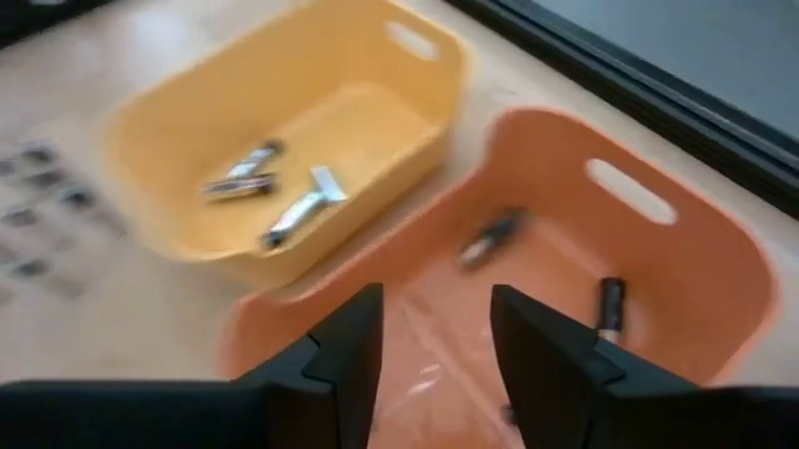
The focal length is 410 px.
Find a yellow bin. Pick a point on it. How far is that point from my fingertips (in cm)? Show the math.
Where the fingertips would meet: pixel (440, 295), depth ≈ 10.9 cm
Yellow bin: pixel (301, 139), depth ≈ 31.2 cm
Forward = object depth − fingertip depth = 31.2 − 10.9 = 20.3 cm
Right of the fingertips ≈ -8.8 cm
Down from the fingertips ≈ -8.6 cm
Total distance = √(forward² + right² + down²) = √(20.3² + (-8.8)² + (-8.6)²) = 23.7 cm
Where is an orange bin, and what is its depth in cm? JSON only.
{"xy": [624, 251], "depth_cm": 21.8}
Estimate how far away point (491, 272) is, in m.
0.24
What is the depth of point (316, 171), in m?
0.28
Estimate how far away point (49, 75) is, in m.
0.40
